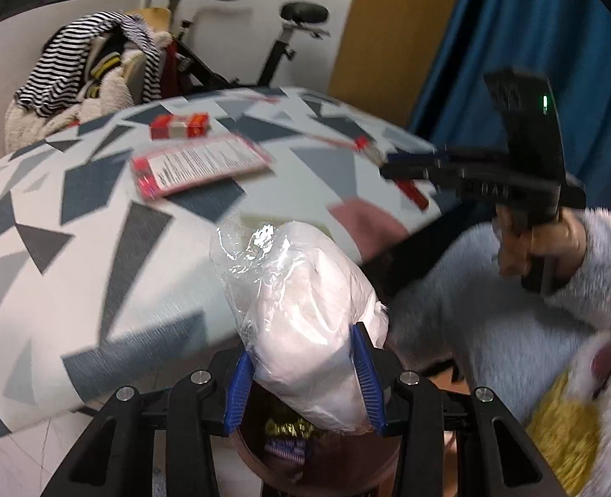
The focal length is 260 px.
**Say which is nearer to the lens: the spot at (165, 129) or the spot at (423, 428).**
The spot at (423, 428) is closer.

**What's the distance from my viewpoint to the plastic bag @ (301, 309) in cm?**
The plastic bag @ (301, 309) sits about 12.0 centimetres away.

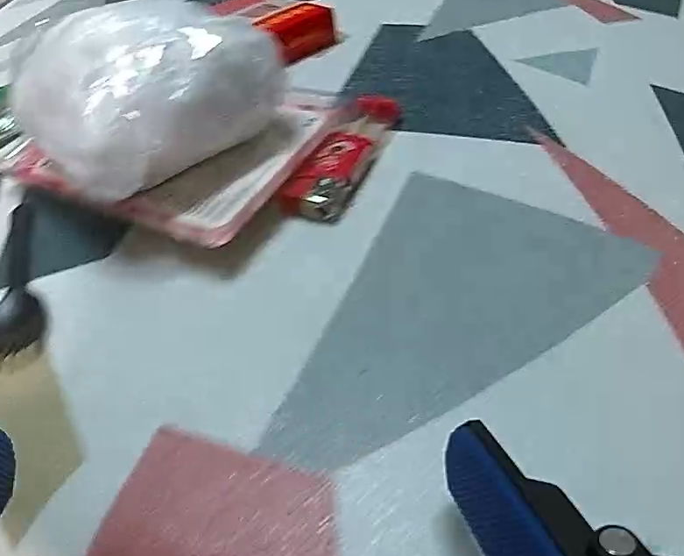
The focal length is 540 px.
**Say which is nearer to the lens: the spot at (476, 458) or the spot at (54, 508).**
The spot at (476, 458) is closer.

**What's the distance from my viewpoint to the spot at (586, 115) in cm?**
The spot at (586, 115) sits about 25.1 centimetres away.

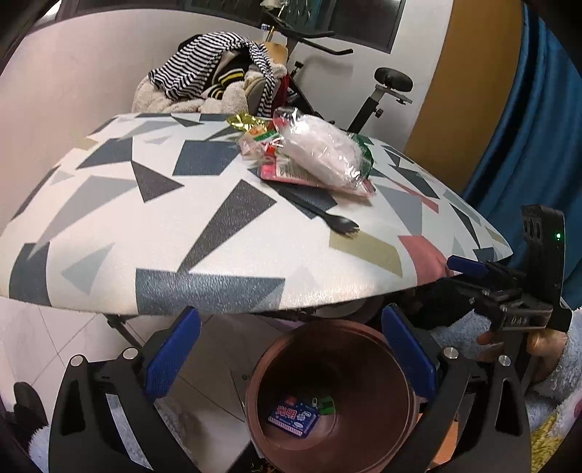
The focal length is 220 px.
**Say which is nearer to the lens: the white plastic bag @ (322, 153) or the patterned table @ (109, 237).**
The patterned table is closer.

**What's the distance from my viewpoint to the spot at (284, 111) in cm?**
The spot at (284, 111) sits about 26.1 centimetres away.

